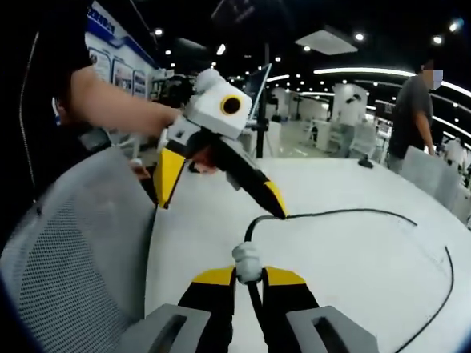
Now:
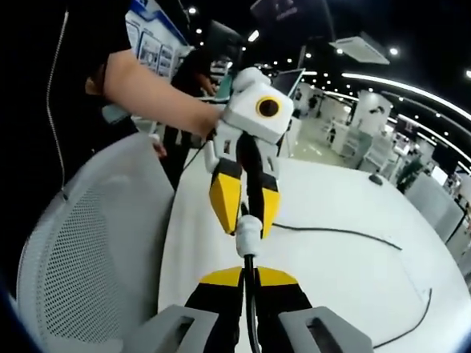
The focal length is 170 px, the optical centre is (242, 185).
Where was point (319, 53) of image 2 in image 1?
[288, 56]
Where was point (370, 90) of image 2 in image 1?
[344, 81]
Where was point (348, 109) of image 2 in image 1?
[326, 105]
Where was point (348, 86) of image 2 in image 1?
[321, 82]
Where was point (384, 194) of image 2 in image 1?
[377, 175]
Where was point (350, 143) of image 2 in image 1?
[334, 138]
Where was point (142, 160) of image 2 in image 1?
[119, 174]
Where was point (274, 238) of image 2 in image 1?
[269, 235]
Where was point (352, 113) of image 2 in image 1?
[331, 108]
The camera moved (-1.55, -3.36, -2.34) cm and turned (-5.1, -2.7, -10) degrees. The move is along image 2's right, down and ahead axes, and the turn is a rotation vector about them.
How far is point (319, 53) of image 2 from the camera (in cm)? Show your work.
Match in image 1: (288, 56)
Lens distortion: too large to triangulate
Depth by eye ≈ 318.2 cm
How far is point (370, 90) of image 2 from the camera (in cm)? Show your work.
Match in image 1: (344, 81)
Lens distortion: too large to triangulate
Depth by eye ≈ 374.3 cm
